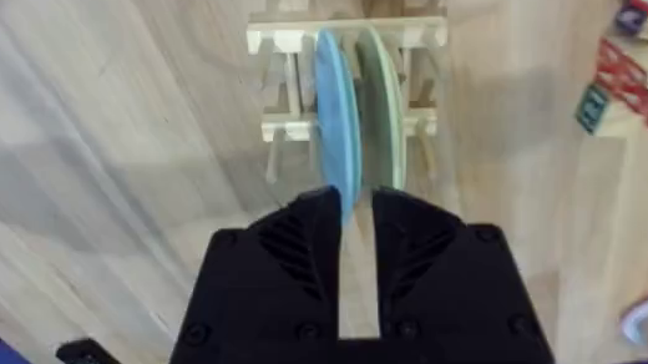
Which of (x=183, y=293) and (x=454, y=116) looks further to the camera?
(x=183, y=293)

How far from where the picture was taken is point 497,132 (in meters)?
0.34

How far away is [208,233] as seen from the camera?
0.41m

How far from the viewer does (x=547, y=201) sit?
0.39 metres

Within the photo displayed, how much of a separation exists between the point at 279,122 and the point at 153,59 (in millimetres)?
94

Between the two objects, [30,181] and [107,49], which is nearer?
[107,49]

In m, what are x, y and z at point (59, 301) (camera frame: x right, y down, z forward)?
(-0.263, 0.118, 0.476)

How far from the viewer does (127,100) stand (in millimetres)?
334

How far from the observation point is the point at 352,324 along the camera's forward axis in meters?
0.50

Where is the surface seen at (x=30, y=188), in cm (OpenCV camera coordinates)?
(-23.8, 0.5, 38.7)

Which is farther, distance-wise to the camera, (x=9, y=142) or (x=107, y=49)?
(x=9, y=142)

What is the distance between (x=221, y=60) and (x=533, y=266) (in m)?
0.35

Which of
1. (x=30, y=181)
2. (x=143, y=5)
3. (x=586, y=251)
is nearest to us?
(x=143, y=5)

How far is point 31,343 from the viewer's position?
0.52 meters

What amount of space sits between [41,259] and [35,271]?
18mm

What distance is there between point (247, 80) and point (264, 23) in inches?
1.73

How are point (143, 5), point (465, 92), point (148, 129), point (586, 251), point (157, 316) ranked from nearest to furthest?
1. point (143, 5)
2. point (465, 92)
3. point (148, 129)
4. point (586, 251)
5. point (157, 316)

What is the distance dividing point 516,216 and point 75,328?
463mm

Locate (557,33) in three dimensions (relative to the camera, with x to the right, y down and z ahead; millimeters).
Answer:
(156, -100, 293)

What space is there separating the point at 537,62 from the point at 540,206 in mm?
140

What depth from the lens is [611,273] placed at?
446 millimetres

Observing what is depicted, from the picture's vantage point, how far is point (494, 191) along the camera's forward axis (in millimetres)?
381

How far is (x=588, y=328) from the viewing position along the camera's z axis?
19.85 inches
